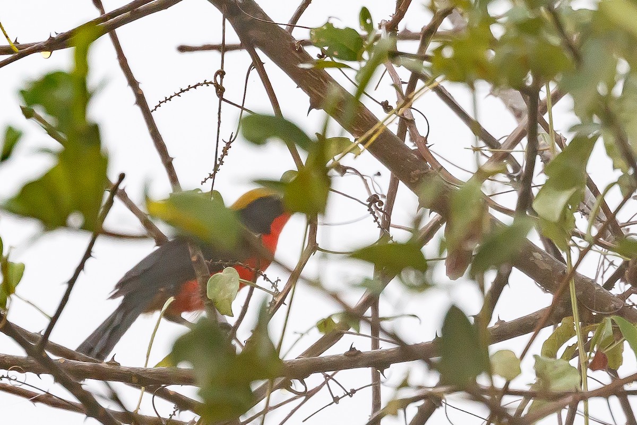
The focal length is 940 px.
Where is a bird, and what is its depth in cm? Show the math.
Location: (181, 273)
Edge pixels: (76, 350), (283, 206)
Apparent size = √((283 - 76)² + (350 - 206)²) = 252 px
Actual size ≈ 20.0 cm
Depth = focal length × actual size / apparent size = 940 × 20.0 / 252 = 74.6 cm
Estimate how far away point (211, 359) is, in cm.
33.1
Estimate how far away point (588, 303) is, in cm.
54.0
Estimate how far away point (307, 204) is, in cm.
33.0
